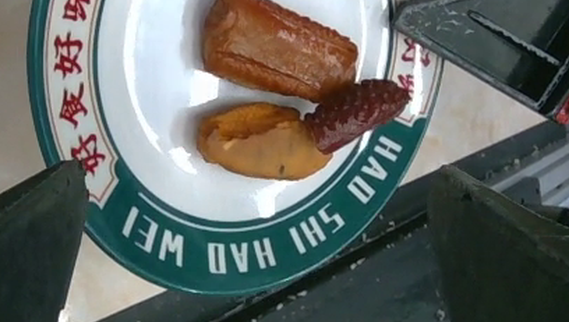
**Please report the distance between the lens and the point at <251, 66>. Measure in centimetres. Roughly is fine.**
23 cm

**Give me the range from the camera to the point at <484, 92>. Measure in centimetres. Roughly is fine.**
59 cm

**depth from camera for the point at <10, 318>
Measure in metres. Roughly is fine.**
0.11 m

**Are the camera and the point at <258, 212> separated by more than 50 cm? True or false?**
false

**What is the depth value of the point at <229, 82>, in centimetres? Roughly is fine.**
24 cm

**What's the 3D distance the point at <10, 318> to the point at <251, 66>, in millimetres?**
144 mm

